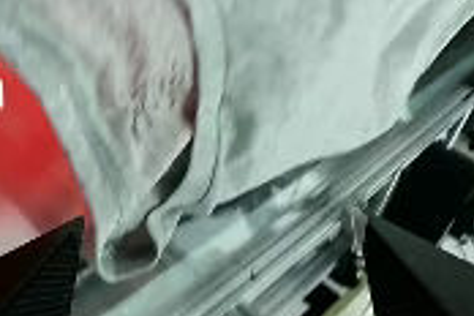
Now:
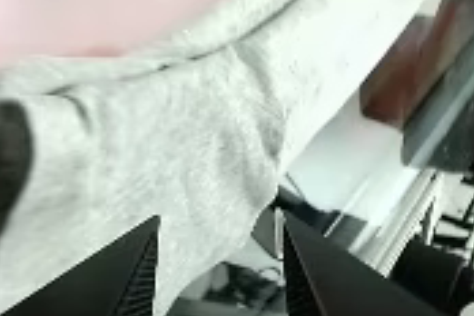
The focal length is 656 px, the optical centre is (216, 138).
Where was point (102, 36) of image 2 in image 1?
out of view
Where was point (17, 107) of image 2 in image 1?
out of view
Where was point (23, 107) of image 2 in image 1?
out of view
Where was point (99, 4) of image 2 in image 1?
out of view
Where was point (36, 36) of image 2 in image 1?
out of view
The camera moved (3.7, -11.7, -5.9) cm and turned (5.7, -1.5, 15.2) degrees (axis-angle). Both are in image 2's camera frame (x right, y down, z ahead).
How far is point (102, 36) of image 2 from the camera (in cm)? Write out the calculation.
In image 1: out of view, so can't triangulate
Depth by eye ≈ 24.4 cm
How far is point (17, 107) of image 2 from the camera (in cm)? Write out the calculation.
In image 1: out of view, so can't triangulate
Depth by eye ≈ 21.5 cm
